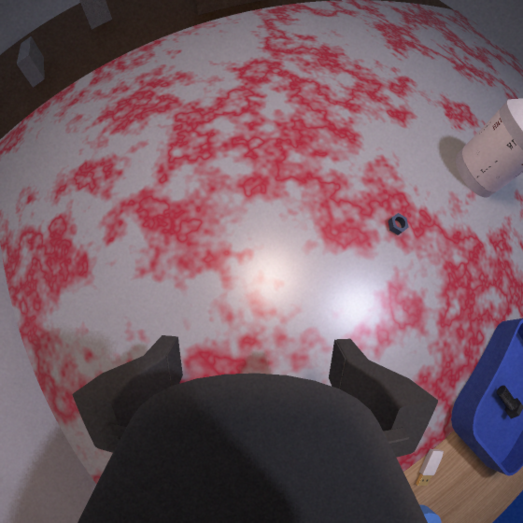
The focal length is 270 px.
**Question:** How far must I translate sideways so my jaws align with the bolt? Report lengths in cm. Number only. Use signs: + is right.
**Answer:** 25.2

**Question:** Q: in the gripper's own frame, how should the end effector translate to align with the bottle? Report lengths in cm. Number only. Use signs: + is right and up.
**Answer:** (23.8, 14.2)

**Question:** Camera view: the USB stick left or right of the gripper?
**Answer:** right

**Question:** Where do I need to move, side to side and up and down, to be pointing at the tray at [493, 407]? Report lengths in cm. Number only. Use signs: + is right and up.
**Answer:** (23.8, -10.9)

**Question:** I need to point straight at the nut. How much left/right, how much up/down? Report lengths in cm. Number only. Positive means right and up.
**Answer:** (13.0, 6.2)

